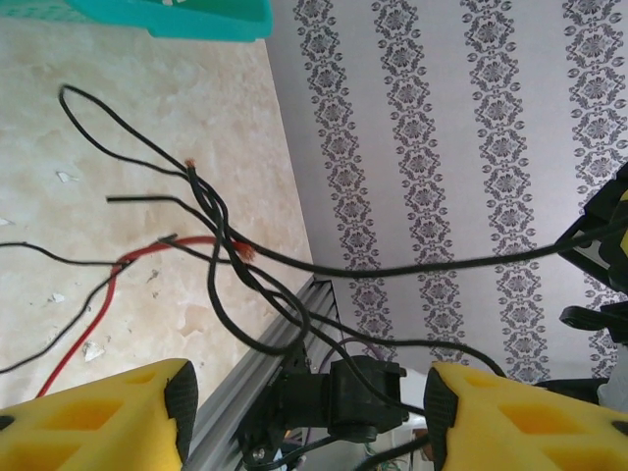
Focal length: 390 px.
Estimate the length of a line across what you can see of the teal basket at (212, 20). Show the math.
Actual span ≈ 16.9 cm
Edge pixels: (55, 21), (272, 21)
Span in pixels = 272 - 55 = 217 px
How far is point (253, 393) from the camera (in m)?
0.428
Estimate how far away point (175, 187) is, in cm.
35.6
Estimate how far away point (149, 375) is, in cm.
8.2
